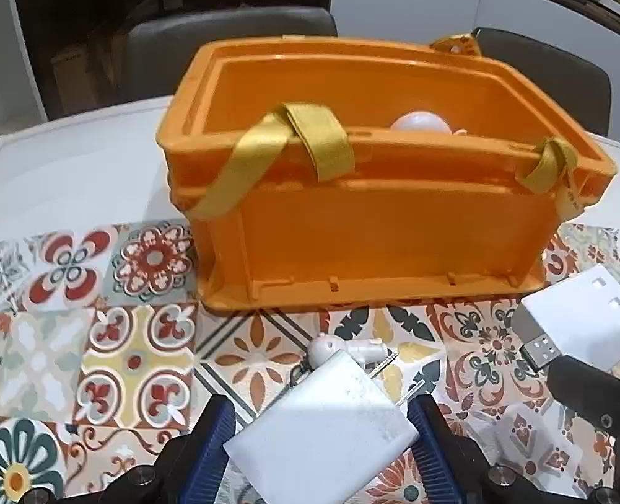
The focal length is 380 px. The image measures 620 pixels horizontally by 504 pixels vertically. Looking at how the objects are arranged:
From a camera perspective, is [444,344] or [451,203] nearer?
[451,203]

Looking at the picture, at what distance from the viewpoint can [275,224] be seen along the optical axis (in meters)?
0.224

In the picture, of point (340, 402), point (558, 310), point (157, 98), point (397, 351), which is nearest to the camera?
point (340, 402)

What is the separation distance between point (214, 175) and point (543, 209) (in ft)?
0.684

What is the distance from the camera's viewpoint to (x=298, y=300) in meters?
0.270

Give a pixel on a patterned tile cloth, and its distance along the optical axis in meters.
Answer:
(34, 338), 0.254 meters

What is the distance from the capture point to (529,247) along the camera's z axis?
26.1cm

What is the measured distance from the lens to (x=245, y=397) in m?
0.234

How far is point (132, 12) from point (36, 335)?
59.38 inches

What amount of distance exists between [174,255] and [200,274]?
0.172ft

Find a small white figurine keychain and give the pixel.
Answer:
[347, 348]

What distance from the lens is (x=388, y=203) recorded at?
217 mm

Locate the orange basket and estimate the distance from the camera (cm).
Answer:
[375, 221], 23.1 cm

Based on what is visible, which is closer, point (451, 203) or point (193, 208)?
point (193, 208)

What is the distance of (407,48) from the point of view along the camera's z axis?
1.007 ft

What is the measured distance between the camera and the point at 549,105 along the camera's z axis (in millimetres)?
257

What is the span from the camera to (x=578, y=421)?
21.9 centimetres

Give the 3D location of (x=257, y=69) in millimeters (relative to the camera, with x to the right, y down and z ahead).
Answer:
(-46, -162, 307)

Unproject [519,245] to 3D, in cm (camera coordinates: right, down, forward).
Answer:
(16.0, -1.0, 26.3)

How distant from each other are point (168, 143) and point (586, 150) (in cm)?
27.4

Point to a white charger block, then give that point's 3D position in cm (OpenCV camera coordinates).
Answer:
(323, 444), at (0.3, 5.1, 9.3)
